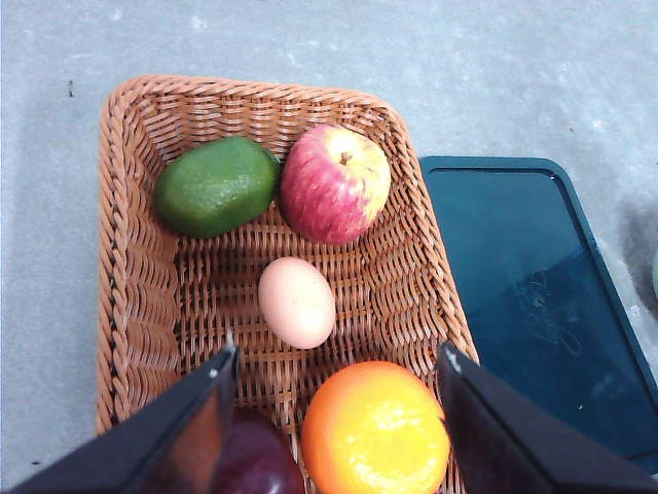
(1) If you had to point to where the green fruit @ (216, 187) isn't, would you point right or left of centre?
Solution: Right
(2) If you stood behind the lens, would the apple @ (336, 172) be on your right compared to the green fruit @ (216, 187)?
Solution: Yes
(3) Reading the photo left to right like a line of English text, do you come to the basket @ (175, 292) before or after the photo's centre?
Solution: Before
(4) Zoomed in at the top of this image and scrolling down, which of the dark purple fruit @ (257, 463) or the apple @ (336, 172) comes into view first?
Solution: The apple
